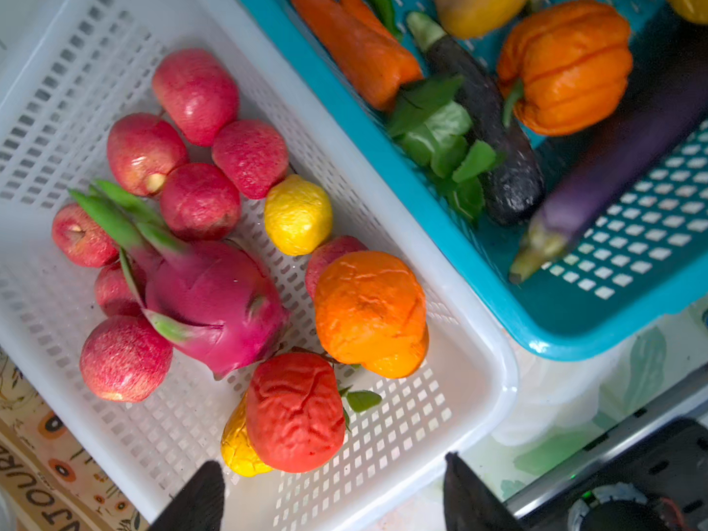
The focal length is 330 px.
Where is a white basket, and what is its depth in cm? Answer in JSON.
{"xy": [73, 78], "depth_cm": 22.5}
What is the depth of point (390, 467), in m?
0.212
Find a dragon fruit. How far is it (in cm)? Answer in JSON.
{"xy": [210, 301], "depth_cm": 22.1}
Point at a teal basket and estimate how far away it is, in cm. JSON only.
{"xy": [703, 215], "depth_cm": 17.6}
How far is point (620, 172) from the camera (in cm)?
20.8
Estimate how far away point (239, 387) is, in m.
0.325
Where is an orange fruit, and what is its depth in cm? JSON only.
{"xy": [370, 294], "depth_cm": 17.3}
